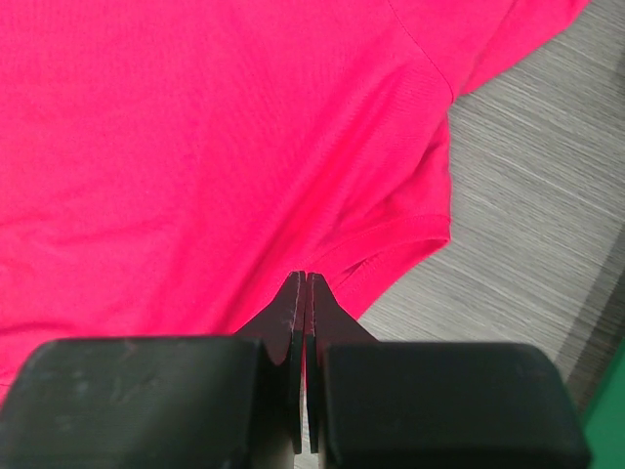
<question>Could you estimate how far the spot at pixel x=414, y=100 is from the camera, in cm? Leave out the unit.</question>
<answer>26</answer>
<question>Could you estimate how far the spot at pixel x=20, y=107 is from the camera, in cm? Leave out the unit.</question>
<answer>28</answer>
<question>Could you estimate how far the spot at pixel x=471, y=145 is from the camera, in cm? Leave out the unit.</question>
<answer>29</answer>
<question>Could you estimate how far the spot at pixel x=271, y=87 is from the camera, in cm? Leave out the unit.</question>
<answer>28</answer>
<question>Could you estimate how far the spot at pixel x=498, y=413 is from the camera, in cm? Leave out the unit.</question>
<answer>3</answer>
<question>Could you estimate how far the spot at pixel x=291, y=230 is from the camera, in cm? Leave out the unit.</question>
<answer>28</answer>
